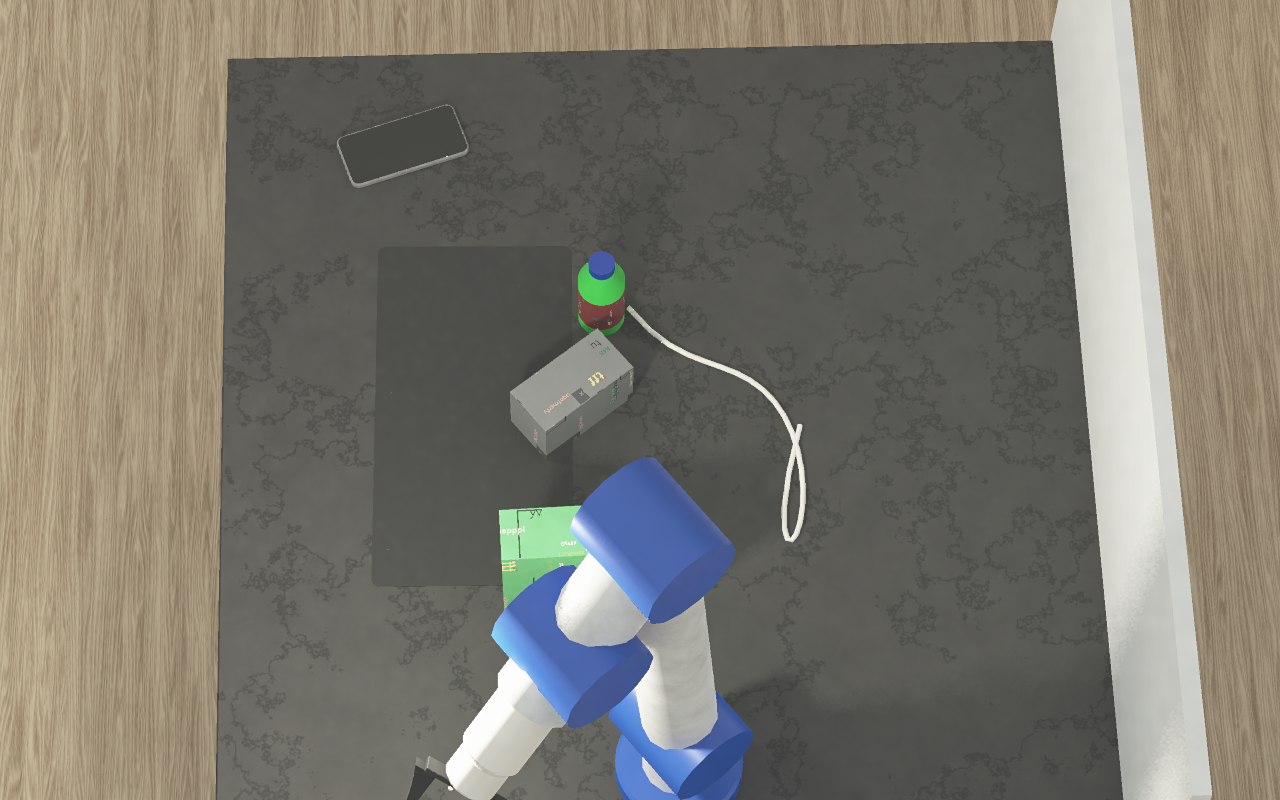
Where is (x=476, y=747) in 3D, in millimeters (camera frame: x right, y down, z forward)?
(-157, 333, 3711)

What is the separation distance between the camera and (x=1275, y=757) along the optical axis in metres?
4.96

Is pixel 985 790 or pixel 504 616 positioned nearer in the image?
pixel 504 616

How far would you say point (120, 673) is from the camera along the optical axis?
196.44 inches

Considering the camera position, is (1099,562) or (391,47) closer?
(1099,562)

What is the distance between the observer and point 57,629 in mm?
5016

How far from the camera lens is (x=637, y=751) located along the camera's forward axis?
419.0cm

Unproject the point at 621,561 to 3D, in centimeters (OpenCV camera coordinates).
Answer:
(-1.7, 14.8, 355.1)

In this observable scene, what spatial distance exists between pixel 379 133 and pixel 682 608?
3.718 feet

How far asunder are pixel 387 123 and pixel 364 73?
0.261 ft

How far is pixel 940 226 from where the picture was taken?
4.52 metres

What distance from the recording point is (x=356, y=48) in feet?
17.74

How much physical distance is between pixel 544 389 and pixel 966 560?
510 millimetres

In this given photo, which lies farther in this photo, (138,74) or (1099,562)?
(138,74)

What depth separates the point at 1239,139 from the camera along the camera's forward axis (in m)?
5.36

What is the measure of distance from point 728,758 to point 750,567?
0.30m

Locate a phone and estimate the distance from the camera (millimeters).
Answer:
(402,146), 4550 millimeters

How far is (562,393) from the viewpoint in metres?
4.33
